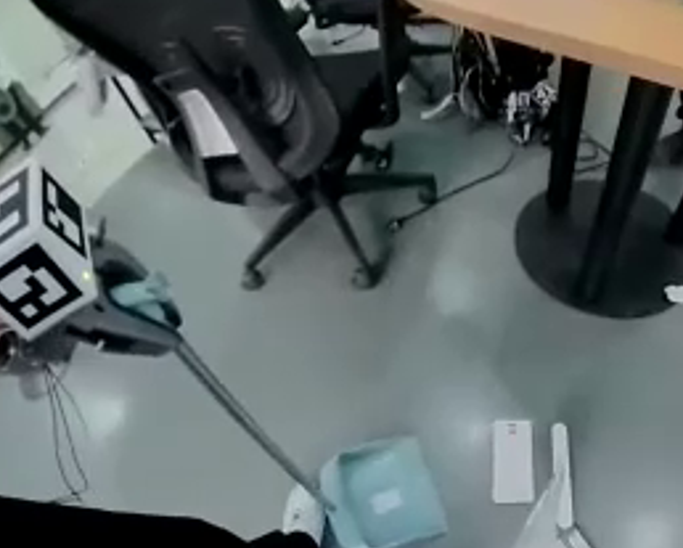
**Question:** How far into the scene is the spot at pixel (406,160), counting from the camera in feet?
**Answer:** approx. 5.2 ft

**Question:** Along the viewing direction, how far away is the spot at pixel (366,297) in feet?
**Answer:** approx. 4.0 ft

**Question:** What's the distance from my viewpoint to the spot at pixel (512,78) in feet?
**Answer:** approx. 4.7 ft

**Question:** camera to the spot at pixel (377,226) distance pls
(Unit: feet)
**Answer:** approx. 4.6 ft

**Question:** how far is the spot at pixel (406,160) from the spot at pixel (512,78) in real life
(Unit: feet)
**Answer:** approx. 1.6 ft

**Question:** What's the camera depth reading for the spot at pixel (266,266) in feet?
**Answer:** approx. 4.8 ft

